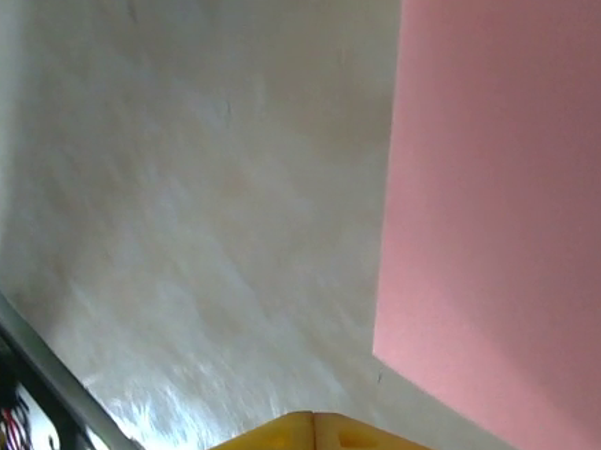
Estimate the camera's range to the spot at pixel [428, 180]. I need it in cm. about 12.9 centimetres
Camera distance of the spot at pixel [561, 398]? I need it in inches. about 4.6 inches
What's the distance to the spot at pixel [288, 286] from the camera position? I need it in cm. about 16.8 centimetres
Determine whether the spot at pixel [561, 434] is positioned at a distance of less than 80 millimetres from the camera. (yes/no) no
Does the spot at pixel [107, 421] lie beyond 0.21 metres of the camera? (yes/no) yes
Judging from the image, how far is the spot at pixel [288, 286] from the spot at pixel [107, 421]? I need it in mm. about 170 millimetres
